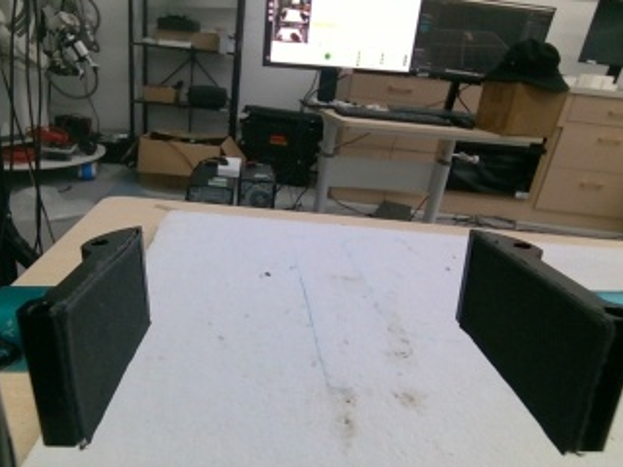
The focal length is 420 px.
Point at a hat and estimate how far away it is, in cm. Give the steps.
Location: (528, 65)
Endpoints: (526, 82), (533, 40)
Size in the image = √((533 - 526)² + (82 - 40)²) = 43 px
True size ≈ 15.1 cm
Distance = focal length · true size / size in the image = 420 · 15.1 / 43 = 147.5 cm
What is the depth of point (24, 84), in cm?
243.0
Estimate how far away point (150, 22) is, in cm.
292.8
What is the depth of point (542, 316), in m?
0.078
